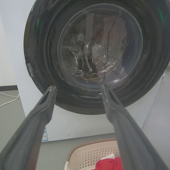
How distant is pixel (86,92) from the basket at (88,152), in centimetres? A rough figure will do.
25
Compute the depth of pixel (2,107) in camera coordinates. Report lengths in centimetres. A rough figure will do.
91
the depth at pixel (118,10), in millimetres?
349
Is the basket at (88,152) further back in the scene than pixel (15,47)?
yes
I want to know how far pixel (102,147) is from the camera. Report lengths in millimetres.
506
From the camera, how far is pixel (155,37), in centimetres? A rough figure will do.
39
